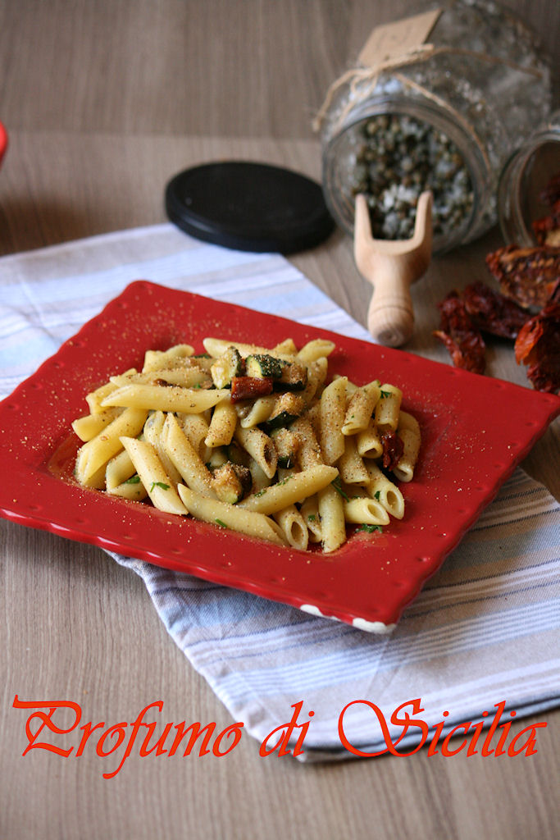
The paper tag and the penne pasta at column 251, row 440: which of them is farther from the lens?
The paper tag.
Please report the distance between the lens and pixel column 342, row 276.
Around 772 mm.
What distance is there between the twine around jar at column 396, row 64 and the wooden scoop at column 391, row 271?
Around 116 mm.
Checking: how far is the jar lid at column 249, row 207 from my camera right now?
Around 801 mm.
